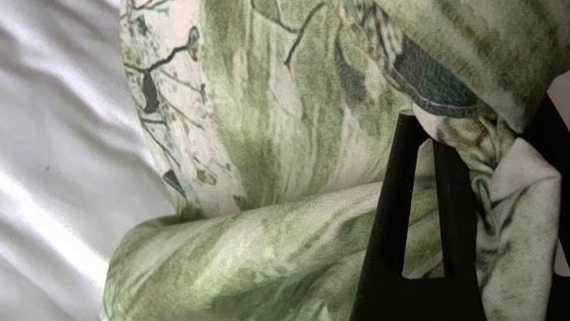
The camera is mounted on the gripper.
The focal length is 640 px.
For this image, determine the depth of the surface at (x=44, y=163). [inches]
14.3 inches

How far is the surface at (x=39, y=187) from where the picture was taken, in inches?
14.1 inches

What is the distance between the surface at (x=76, y=313) and the surface at (x=45, y=241), measured point to point, in inches?
1.6 inches

How far do you reckon the surface at (x=39, y=187) is from the surface at (x=44, y=163), in inches?
0.5 inches

Give me the depth of the surface at (x=76, y=313). [inches]
13.1 inches

What's the depth to the surface at (x=45, y=241), in inches?
13.6 inches

